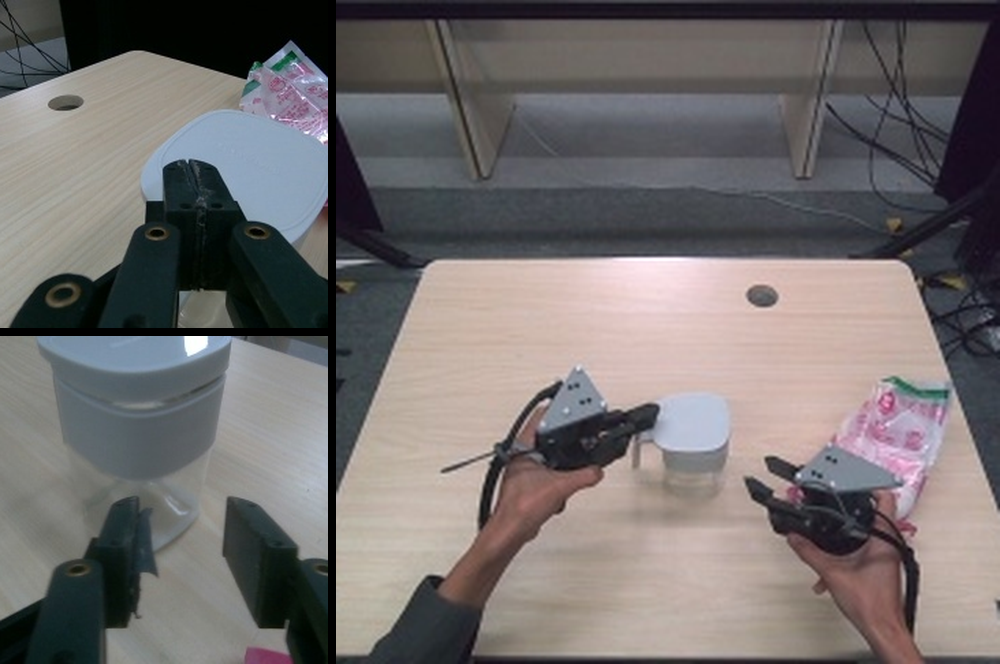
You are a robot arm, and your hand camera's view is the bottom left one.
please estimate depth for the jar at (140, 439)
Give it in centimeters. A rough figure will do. roughly 13 cm
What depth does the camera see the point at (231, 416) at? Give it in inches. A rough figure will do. roughly 13 in
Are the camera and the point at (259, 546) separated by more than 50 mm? yes
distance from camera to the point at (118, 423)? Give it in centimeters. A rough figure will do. roughly 12 cm
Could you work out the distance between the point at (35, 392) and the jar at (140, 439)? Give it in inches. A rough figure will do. roughly 11 in
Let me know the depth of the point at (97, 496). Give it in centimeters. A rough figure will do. roughly 23 cm
